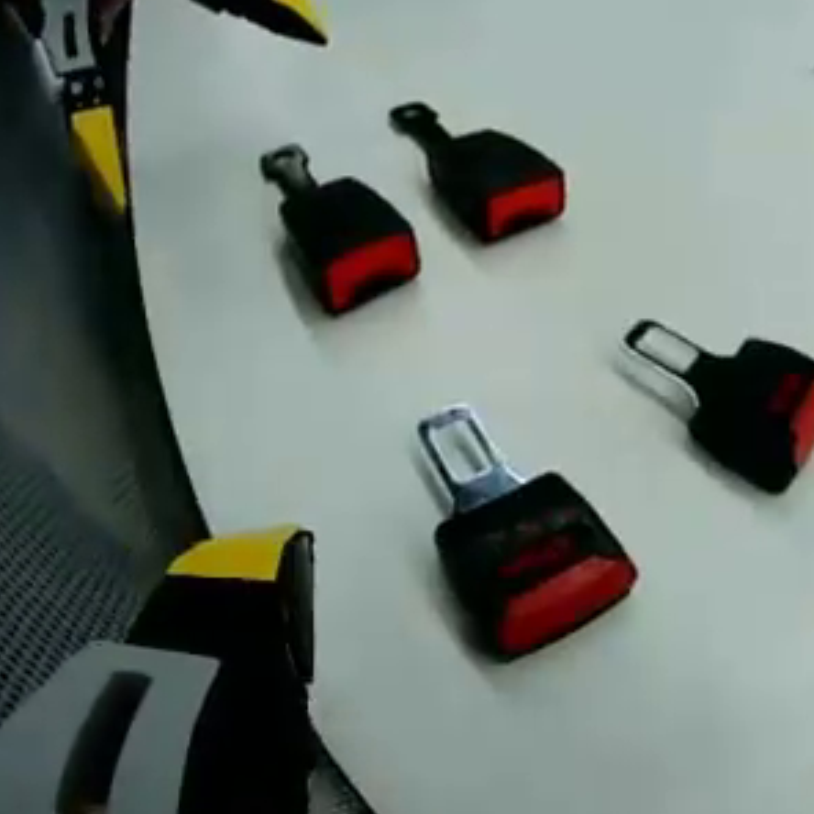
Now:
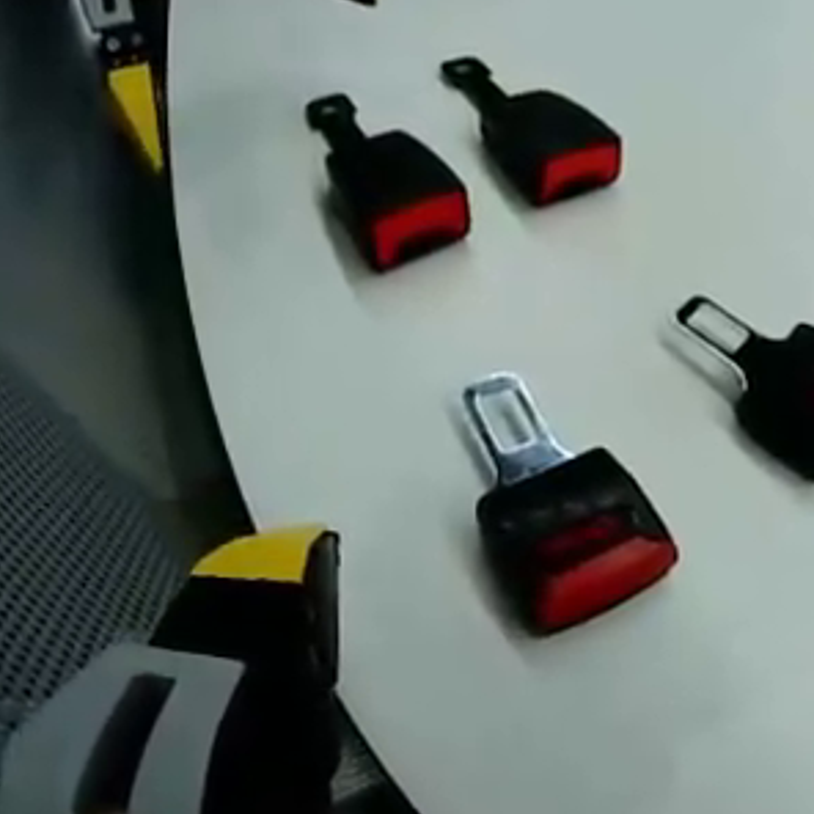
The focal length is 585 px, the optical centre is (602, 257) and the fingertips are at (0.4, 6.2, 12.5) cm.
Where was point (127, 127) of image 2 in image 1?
[91, 168]
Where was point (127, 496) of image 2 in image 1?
[101, 541]
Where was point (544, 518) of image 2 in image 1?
[500, 542]
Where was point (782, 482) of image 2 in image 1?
[740, 495]
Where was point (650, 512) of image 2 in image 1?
[605, 532]
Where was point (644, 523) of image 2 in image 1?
[600, 543]
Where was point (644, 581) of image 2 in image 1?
[605, 601]
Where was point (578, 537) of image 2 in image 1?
[536, 560]
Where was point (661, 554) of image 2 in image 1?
[619, 572]
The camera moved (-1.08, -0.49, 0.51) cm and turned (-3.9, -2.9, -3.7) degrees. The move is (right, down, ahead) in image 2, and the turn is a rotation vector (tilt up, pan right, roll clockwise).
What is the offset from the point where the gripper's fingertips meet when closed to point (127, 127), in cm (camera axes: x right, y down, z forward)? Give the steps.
In image 1: (91, 168)
Lens distortion: too large to triangulate
Depth: about 18.6 cm
Right of the camera: about -20.5 cm
Down from the camera: about -5.6 cm
Offset = (right, down, depth) - fingertips = (-20.5, -5.6, 18.6) - (0.4, 6.2, 12.5) = (-20.9, -11.8, 6.1) cm
If I closed now, would that point be between the fingertips? no
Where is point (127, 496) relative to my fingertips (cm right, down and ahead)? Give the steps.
In image 1: (101, 541)
Lens distortion: too large to triangulate
Depth: about 14.3 cm
Right of the camera: about -16.9 cm
Down from the camera: about 8.5 cm
Offset = (right, down, depth) - fingertips = (-16.9, 8.5, 14.3) - (0.4, 6.2, 12.5) = (-17.3, 2.3, 1.8) cm
If I closed now, would that point be between the fingertips? no
